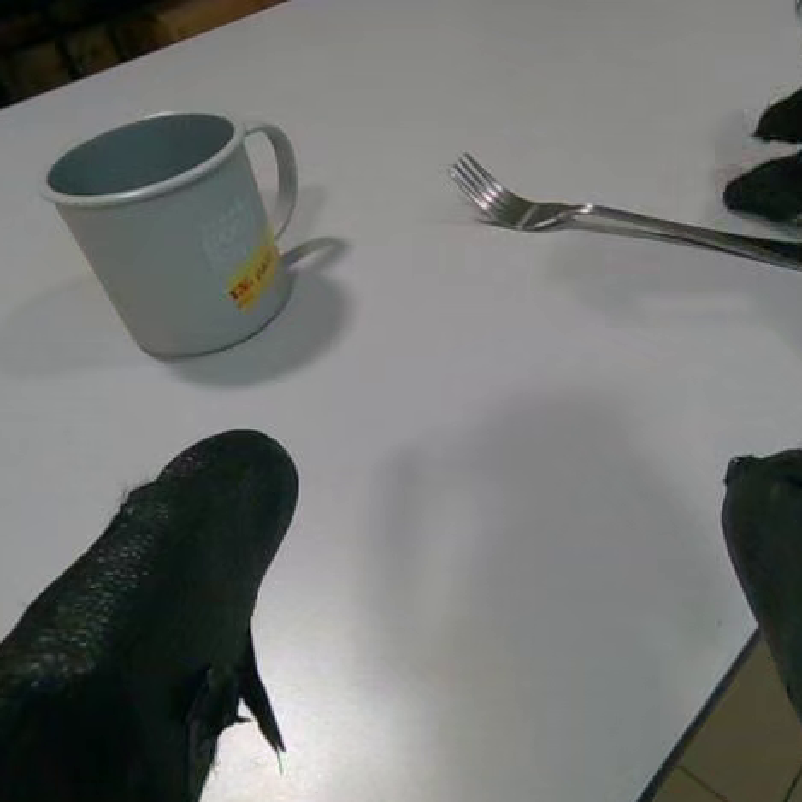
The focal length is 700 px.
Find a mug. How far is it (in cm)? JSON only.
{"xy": [176, 231], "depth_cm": 25.4}
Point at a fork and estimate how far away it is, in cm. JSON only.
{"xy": [647, 221], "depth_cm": 32.9}
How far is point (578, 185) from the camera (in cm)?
36.3
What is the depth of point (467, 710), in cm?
18.4
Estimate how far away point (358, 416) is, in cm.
26.3
